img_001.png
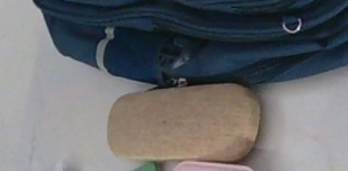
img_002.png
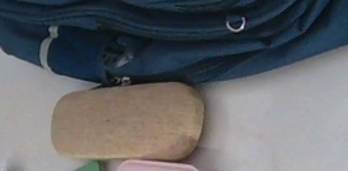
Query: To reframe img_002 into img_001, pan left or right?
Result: left
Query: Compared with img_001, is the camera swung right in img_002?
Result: yes
